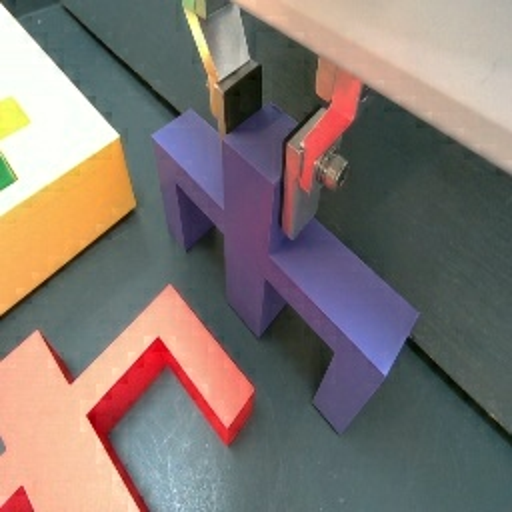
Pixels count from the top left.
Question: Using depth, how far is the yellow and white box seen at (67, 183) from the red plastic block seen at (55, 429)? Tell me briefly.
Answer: Roughly 10.5 centimeters.

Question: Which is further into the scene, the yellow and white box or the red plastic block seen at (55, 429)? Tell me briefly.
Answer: The yellow and white box, it's more distant.

